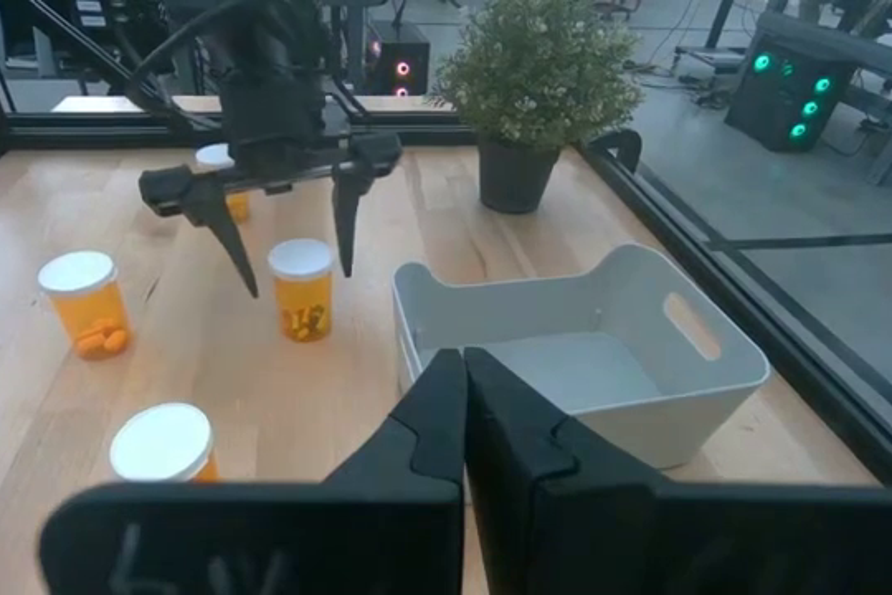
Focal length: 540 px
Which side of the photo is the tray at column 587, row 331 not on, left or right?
left
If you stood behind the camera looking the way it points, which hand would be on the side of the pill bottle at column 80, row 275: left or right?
left
